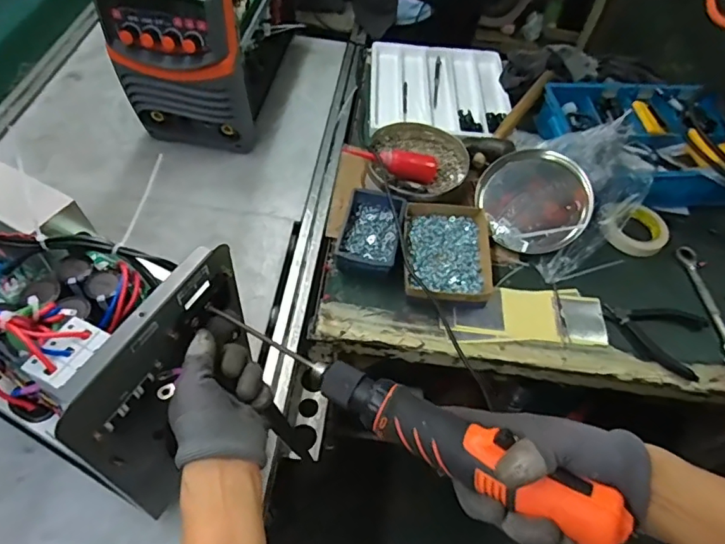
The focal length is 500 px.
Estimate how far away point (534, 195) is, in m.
0.855
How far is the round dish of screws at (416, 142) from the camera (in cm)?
92.5
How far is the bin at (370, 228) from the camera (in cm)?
83.2
